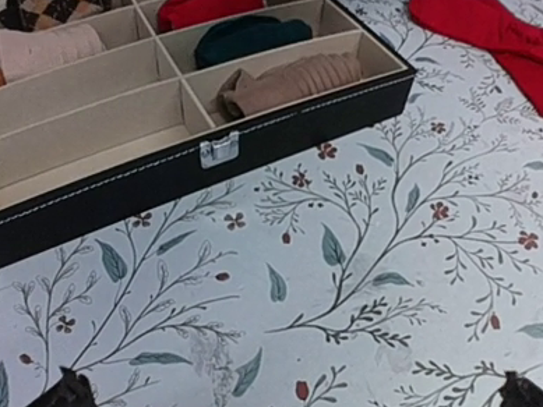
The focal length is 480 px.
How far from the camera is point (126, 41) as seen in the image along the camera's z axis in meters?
0.400

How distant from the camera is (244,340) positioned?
0.875 feet

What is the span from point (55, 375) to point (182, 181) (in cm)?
14.7

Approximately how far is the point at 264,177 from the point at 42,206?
0.504 feet

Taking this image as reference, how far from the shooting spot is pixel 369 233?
31.5 centimetres

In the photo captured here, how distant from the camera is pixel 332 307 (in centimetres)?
28.3

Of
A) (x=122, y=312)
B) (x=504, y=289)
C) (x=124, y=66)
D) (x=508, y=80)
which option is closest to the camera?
(x=122, y=312)

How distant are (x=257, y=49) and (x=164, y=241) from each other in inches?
6.52

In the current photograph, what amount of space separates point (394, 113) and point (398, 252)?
0.130 m

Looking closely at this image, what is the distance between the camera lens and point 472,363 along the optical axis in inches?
10.33

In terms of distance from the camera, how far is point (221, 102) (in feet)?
1.153

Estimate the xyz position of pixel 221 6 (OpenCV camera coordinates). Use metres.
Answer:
(-0.044, -0.169, 0.383)

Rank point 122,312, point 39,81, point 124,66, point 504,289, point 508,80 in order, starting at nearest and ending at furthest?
point 122,312 < point 504,289 < point 39,81 < point 124,66 < point 508,80

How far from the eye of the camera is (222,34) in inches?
14.49

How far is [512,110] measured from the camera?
0.403 metres

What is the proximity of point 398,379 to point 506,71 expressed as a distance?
34.7cm

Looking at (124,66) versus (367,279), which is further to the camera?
(124,66)

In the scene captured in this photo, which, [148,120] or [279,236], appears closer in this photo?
[279,236]

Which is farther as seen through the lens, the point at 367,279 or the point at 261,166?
the point at 261,166

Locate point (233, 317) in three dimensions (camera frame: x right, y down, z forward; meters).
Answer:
(-0.022, 0.067, 0.275)

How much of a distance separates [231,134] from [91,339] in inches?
6.02

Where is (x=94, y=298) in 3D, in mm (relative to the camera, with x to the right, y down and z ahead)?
(-108, 59, 274)

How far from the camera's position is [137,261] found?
0.292m
